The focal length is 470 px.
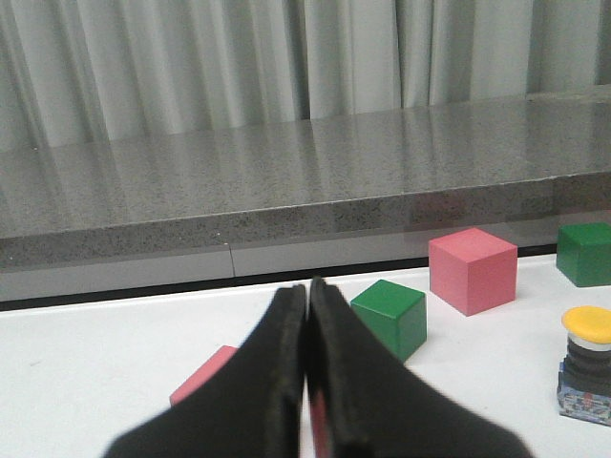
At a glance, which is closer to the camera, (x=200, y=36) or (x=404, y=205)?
(x=404, y=205)

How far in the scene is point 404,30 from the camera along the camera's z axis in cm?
105.1

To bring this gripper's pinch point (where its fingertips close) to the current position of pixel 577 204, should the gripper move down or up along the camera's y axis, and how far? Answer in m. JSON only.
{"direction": "up", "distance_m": 0.039}

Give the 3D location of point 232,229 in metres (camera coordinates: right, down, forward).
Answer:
(-0.084, 0.023, 0.538)

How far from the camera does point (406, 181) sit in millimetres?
564

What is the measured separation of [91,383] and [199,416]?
16.88 inches

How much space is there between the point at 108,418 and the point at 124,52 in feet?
2.976

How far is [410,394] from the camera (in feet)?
0.216

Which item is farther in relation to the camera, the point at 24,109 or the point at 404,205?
the point at 24,109

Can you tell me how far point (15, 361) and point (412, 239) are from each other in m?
0.436

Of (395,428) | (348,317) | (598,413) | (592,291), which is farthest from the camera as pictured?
(592,291)

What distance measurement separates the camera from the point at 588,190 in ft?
1.723

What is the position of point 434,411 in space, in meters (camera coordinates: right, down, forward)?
(0.016, 0.026, 0.061)

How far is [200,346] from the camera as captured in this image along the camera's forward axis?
46.1cm

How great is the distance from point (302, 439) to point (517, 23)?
102.8 cm

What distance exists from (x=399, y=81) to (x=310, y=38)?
22.4cm

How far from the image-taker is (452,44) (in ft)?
3.501

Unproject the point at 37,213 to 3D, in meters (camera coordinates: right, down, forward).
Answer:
(-0.344, 0.005, 0.609)

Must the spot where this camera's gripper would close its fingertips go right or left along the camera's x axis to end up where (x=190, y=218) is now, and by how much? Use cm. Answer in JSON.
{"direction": "left", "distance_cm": 13.0}

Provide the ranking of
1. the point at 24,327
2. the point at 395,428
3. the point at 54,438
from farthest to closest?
the point at 24,327, the point at 54,438, the point at 395,428

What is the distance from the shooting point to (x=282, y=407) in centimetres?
6.3

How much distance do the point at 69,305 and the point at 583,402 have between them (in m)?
0.530

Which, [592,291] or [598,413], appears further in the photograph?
[592,291]

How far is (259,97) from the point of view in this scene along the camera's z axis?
3.619 feet

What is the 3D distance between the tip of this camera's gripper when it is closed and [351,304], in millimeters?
305

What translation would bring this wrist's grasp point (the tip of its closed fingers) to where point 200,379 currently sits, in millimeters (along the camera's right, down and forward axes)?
(-70, 81, 202)

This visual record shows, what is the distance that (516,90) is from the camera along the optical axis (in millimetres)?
1081
